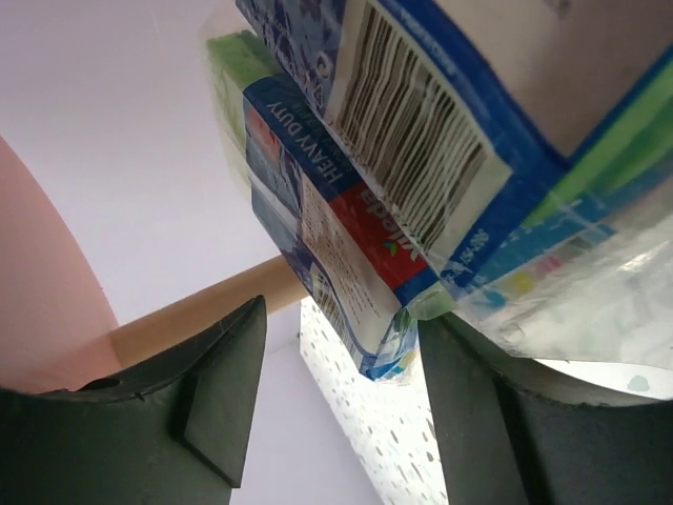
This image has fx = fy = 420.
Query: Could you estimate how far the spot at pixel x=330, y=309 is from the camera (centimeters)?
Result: 15 cm
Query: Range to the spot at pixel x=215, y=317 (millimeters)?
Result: 225 mm
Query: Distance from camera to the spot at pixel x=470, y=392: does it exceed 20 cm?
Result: nope
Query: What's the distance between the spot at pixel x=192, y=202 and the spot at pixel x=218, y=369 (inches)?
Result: 13 in
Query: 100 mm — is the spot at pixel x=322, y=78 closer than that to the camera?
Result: yep
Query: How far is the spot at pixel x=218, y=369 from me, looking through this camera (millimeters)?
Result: 94 mm
